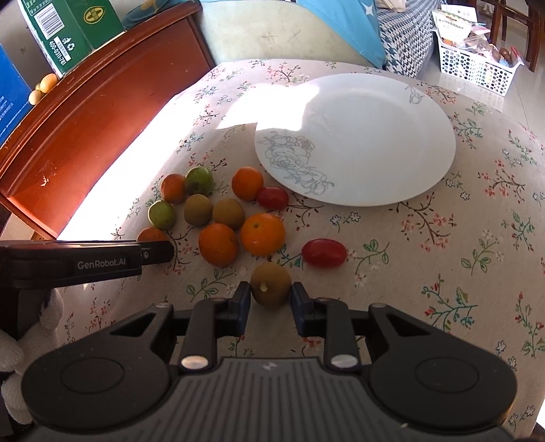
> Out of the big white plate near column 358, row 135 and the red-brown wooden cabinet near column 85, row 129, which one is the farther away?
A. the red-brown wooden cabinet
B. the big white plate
A. the red-brown wooden cabinet
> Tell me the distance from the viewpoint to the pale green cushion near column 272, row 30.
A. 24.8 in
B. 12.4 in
B. 12.4 in
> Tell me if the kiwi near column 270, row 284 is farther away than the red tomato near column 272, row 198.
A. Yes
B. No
B. No
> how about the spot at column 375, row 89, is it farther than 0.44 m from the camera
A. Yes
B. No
B. No
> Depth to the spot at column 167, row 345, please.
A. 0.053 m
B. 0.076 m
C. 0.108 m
B. 0.076 m
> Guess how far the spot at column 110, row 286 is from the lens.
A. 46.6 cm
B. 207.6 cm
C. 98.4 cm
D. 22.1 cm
D. 22.1 cm
